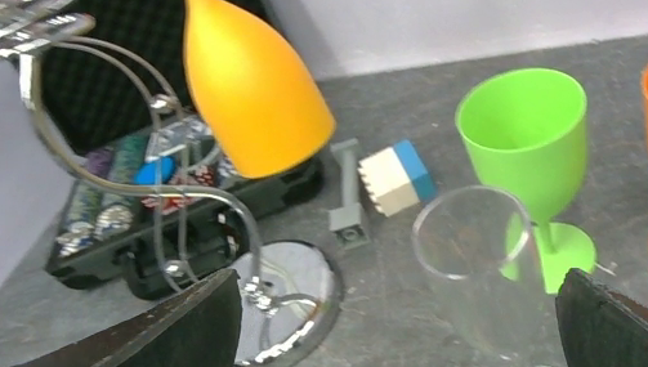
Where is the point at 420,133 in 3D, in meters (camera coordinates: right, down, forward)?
(0.114, -0.058, 0.643)

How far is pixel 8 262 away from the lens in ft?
2.845

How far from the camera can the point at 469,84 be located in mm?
669

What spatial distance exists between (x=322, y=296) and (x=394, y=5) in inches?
16.33

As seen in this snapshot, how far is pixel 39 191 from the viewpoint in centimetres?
91.7

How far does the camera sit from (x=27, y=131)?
912 millimetres

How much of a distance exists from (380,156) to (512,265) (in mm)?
374

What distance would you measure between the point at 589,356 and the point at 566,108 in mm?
281

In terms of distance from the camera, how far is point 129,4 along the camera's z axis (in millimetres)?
748

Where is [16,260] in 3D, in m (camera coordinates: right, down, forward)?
(-0.443, 0.115, 0.874)

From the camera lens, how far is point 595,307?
110 mm

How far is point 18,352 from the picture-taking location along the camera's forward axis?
669 millimetres

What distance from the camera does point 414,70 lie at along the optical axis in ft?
2.431

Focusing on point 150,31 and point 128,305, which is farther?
point 150,31

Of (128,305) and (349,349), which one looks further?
(128,305)

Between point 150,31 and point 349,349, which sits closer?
point 349,349

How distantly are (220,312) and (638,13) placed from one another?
2.179 ft
